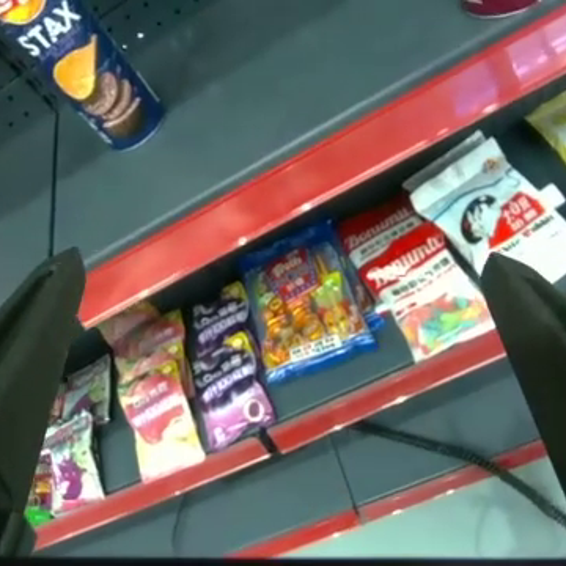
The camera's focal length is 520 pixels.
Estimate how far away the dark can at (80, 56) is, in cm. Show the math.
Actual span ≈ 6.1 cm
Endpoints: (50, 82), (106, 34)
Apparent span = √((106 − 50)² + (82 − 34)²) = 74 px
Distance = focal length × actual span ÷ apparent span = 520 × 6.1 ÷ 74 = 42.9 cm
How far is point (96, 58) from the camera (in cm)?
42.1
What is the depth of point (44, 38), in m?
0.40
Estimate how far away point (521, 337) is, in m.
0.11
